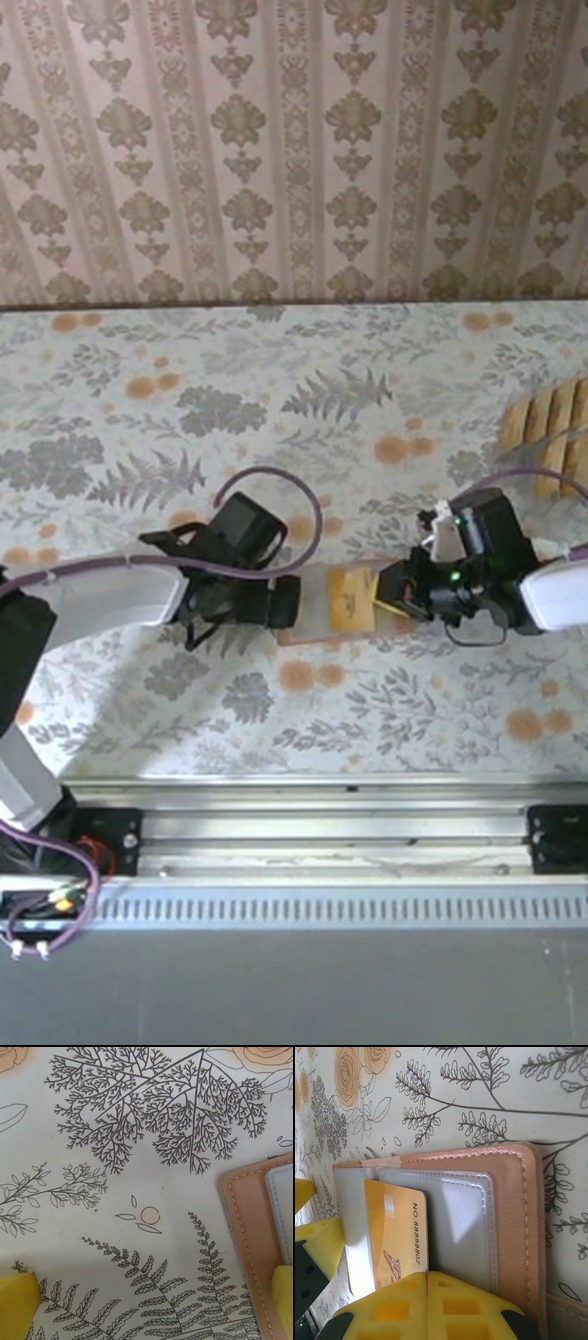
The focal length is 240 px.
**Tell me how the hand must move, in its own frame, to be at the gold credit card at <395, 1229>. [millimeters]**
15 mm to the left, 9 mm up, 25 mm forward

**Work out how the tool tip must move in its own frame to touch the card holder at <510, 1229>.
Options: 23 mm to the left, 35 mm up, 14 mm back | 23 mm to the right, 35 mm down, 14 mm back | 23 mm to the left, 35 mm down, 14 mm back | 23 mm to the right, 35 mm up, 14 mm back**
23 mm to the right, 35 mm up, 14 mm back

